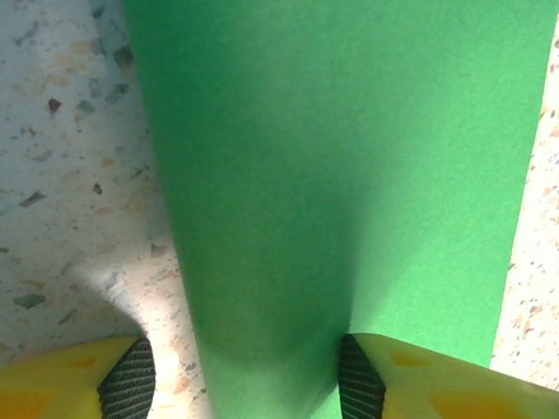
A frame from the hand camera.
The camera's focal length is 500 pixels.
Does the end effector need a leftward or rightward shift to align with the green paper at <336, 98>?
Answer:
right
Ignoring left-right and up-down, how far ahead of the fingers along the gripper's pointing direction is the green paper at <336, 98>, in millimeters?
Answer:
11 mm
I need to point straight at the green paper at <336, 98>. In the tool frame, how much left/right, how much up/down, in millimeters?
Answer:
15 mm right; 47 mm up
